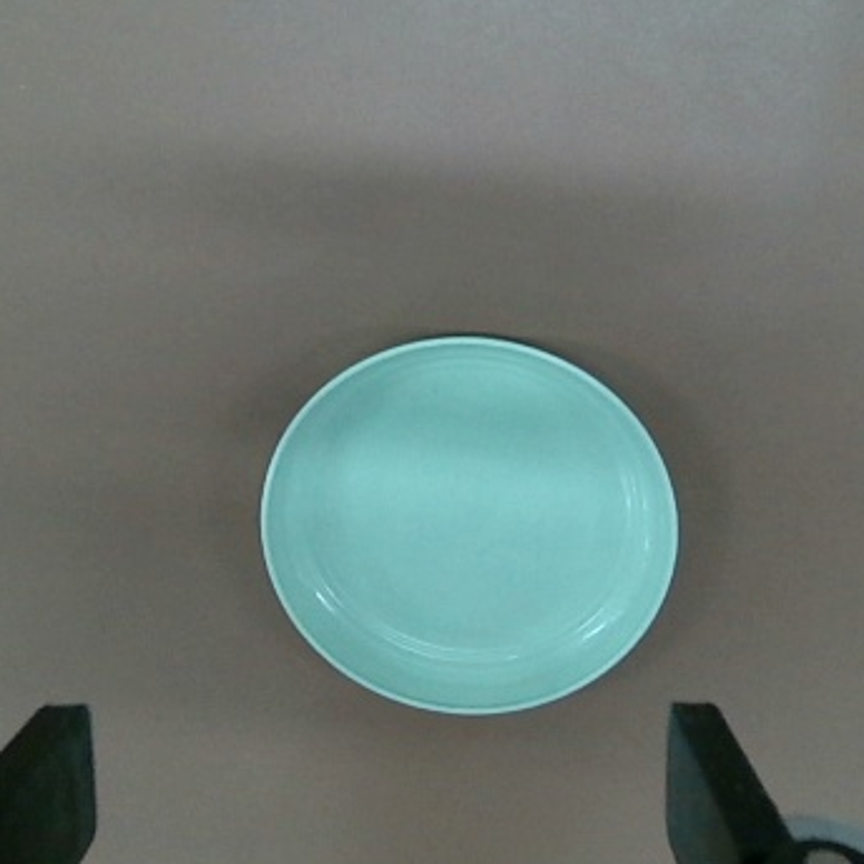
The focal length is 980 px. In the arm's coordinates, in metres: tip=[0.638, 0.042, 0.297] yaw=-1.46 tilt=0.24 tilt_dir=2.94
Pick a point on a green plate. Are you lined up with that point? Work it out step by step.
Green plate: pixel (468, 516)
Spot straight below the gripper: (470, 285)
Offset right in the picture ~ -0.003 m
Offset up in the picture ~ -0.114 m
Picture right, in the arm's axes = (cos(yaw), sin(yaw)) = (cos(-1.46), sin(-1.46)) = (0.111, -0.994)
Picture up, in the arm's axes = (-sin(yaw), cos(yaw)) = (0.994, 0.111)
Move = offset right * picture right + offset up * picture up = -0.003 * (0.111, -0.994) + (-0.114) * (0.994, 0.111) = (-0.114, -0.010) m
New position = tip + move = (0.638, 0.042) + (-0.114, -0.010) = (0.524, 0.032) m
Distance to move = sqrt((-0.114)**2 + (-0.010)**2) = 0.114 m
Lined up (within 0.02 m)? 0.114 >= 0.02, so no
